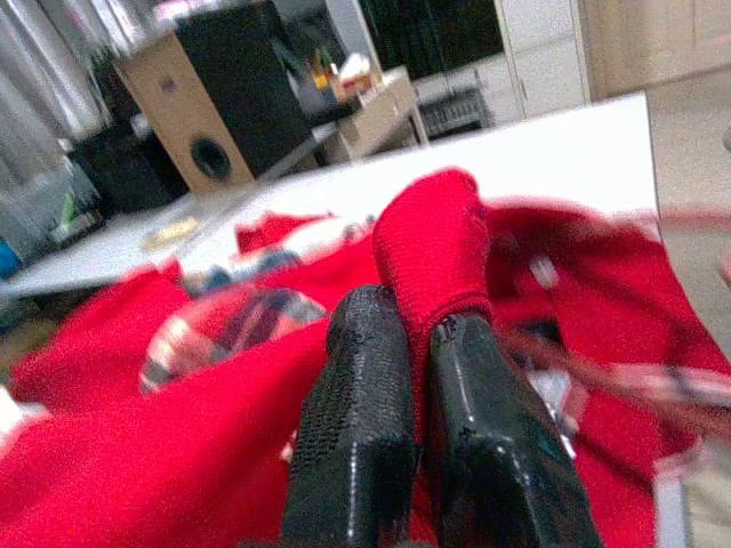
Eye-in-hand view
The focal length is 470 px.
- How much distance separates the camera from the point at (184, 136)?
- Around 97.2cm.
- Compared with the point at (210, 174), is the point at (404, 421) closer to the camera?
- Yes.
- Camera-to-point at (391, 338) range?
- Around 7.1cm.
